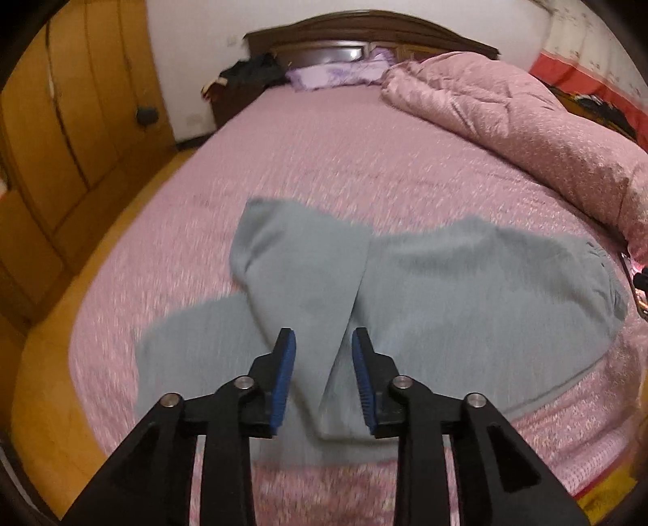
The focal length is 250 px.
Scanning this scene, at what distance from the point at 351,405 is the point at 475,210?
308 mm

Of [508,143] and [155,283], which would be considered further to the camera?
[508,143]

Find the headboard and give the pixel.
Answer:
(364, 28)

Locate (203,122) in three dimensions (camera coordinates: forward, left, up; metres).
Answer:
(1.800, 1.124, 1.373)

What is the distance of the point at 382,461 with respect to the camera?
0.14 meters

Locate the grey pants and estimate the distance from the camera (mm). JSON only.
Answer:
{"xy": [465, 307], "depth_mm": 205}

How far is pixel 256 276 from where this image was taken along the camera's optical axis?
22.7 cm

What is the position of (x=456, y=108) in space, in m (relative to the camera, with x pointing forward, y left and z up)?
(0.516, -0.370, 0.459)

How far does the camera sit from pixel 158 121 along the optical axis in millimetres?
1519

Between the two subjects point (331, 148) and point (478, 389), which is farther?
point (331, 148)

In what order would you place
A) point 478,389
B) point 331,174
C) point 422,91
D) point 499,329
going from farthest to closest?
point 422,91 → point 331,174 → point 499,329 → point 478,389

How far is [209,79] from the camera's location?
58.35 inches

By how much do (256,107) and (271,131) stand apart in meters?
0.56

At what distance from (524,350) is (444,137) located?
56.2 cm

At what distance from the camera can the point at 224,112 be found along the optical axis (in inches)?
55.98

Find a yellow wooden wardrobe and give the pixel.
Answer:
[60, 141]

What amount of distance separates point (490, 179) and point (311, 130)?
1.489 ft

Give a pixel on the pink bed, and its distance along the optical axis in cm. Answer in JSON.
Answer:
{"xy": [324, 153], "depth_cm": 45.6}

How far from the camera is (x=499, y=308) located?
0.20 m

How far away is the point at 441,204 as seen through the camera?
315 mm

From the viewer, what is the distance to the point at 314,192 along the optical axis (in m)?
0.35

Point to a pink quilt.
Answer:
[526,117]

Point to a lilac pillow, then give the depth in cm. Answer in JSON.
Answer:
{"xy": [332, 75], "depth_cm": 126.8}
